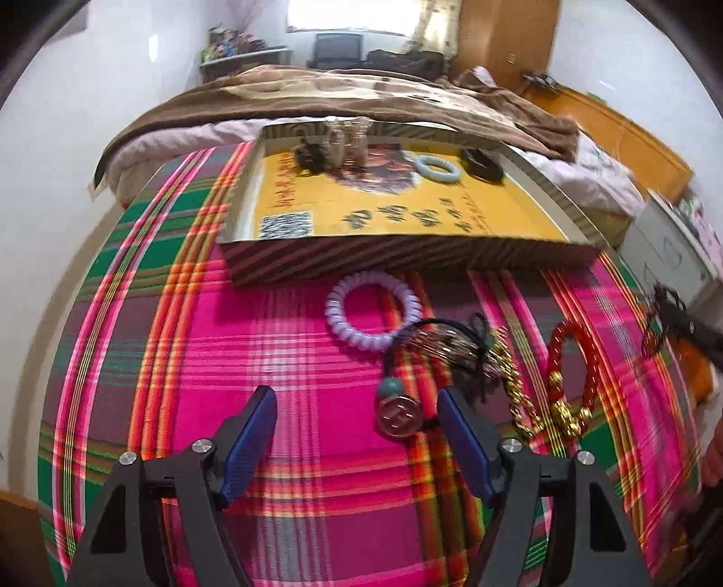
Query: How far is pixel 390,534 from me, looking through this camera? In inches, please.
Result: Maybe 3.5 in.
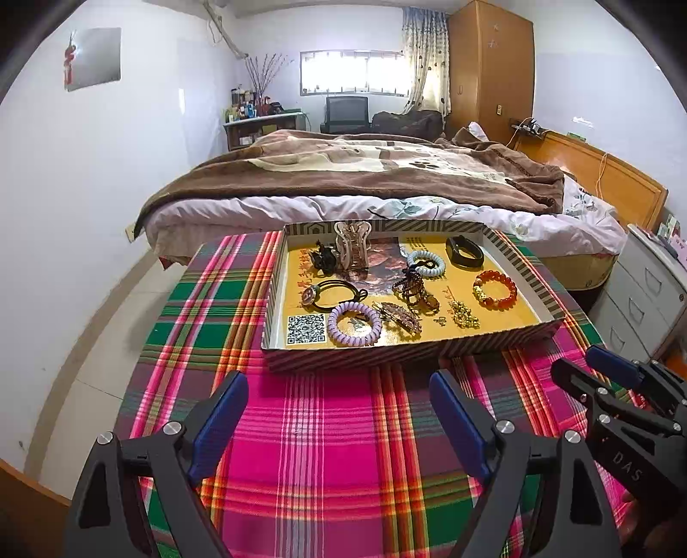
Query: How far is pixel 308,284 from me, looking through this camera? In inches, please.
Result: Maybe 12.3 in.
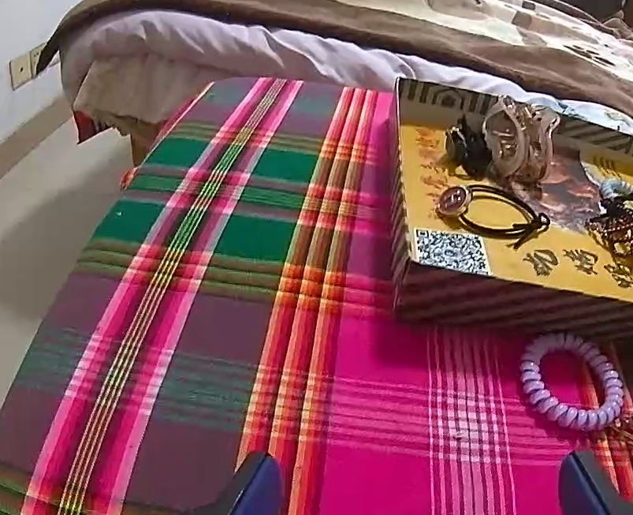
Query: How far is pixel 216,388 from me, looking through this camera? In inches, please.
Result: Maybe 7.1 in.
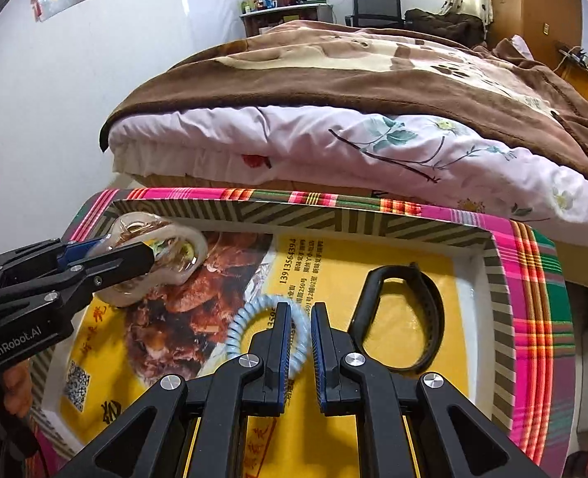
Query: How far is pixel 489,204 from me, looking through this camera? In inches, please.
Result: Maybe 12.9 in.
